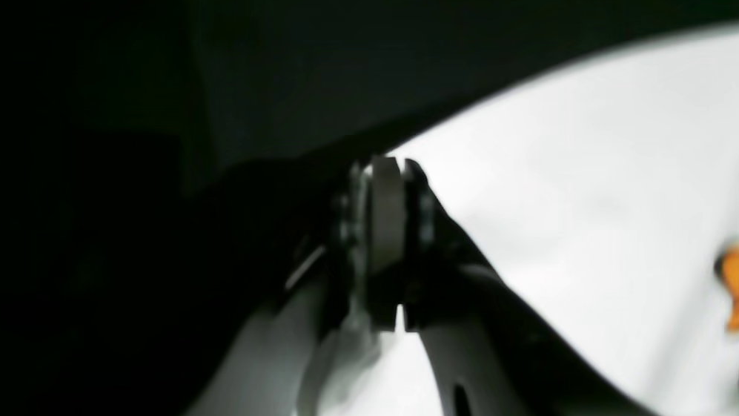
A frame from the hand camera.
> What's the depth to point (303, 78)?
I'd estimate 204 mm.
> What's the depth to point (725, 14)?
I'd estimate 254 mm.
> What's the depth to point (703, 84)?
I'd estimate 239 mm.
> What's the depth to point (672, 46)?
I'd estimate 242 mm.
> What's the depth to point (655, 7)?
I'd estimate 247 mm.
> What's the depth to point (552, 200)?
I'd estimate 208 mm.
